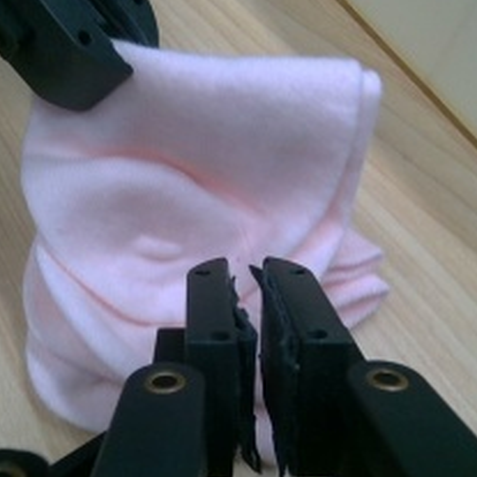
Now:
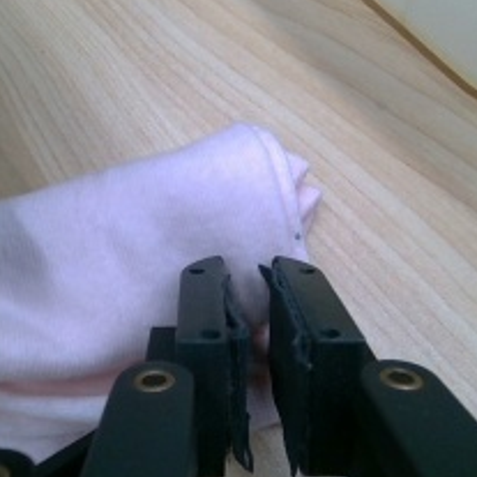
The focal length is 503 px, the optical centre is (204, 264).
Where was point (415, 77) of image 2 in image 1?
[436, 133]
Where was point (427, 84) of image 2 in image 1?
[446, 141]
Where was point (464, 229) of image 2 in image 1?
[473, 273]
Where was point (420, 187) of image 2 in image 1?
[437, 234]
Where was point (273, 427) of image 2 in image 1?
hidden
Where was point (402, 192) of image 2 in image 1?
[421, 236]
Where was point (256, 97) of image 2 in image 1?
hidden
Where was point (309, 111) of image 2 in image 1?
hidden
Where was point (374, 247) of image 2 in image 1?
[397, 284]
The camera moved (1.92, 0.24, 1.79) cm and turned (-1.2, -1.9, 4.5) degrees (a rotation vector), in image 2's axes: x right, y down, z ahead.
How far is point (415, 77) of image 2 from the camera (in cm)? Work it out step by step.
In image 1: (436, 133)
Lens distortion: small
Corrected for the turn = (436, 133) rotated by (1.2, 1.9, -4.5) degrees = (446, 101)
Shift in x = 446 - 415 = 31 px
Pixels from centre = 446 - 204 = 242 px
Depth = (focal length · move right - pixels from centre · move ahead) / shift = (503 · 1.92 - 242 · 1.79) / 31 = (965.76 - 433.18) / 31 = 532.58 / 31 = 17.2 cm
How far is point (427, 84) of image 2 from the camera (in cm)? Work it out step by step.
In image 1: (446, 141)
Lens distortion: small
Corrected for the turn = (446, 141) rotated by (1.2, 1.9, -4.5) degrees = (457, 108)
Shift in x = 457 - 427 = 30 px
Pixels from centre = 457 - 204 = 253 px
Depth = (focal length · move right - pixels from centre · move ahead) / shift = (503 · 1.92 - 253 · 1.79) / 30 = (965.76 - 452.87) / 30 = 512.89 / 30 = 17.1 cm
